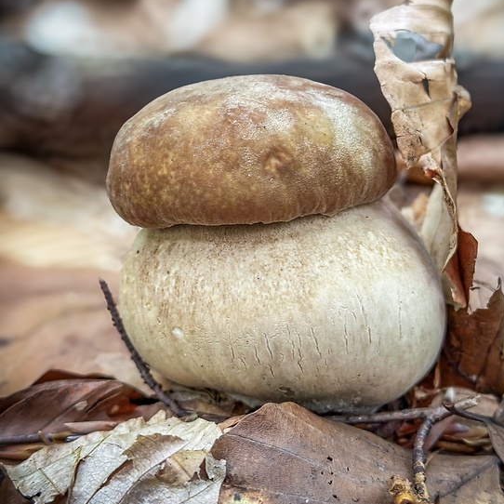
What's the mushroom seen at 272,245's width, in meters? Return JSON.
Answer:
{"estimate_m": 0.069}
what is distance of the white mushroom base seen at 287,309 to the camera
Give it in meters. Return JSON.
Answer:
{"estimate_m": 0.163}
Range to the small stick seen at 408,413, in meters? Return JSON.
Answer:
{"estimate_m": 0.174}
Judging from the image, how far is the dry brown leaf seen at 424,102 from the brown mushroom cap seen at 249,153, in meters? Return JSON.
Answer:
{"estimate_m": 0.041}
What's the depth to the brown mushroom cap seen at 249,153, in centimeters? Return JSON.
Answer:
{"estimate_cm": 15.7}
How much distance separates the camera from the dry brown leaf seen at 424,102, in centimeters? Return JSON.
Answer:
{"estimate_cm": 16.9}
